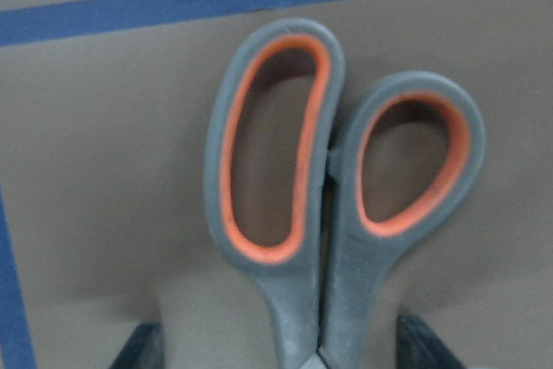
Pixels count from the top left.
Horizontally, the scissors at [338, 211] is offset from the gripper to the right.
